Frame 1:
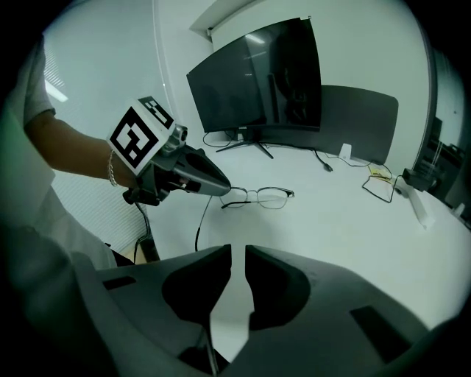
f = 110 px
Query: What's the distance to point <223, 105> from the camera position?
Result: 45.7 cm
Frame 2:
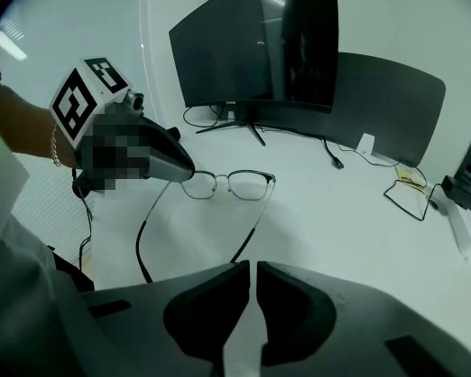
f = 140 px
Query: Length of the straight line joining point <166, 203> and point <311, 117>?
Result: 45.0 cm
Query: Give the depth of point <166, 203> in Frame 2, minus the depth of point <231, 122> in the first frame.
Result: -26.3 cm
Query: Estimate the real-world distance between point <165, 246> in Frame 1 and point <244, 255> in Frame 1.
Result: 16.2 cm
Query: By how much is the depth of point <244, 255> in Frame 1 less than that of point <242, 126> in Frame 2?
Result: 38.7 cm
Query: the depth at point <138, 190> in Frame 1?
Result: 16.4 cm
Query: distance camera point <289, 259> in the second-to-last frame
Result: 6.4 cm
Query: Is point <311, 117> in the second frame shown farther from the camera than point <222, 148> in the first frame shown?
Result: no
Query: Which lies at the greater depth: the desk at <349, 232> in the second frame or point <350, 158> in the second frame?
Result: point <350, 158> in the second frame
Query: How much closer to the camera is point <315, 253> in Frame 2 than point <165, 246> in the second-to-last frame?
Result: 6.3 cm
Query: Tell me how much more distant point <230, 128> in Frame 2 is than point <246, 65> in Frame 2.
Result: 23.2 cm
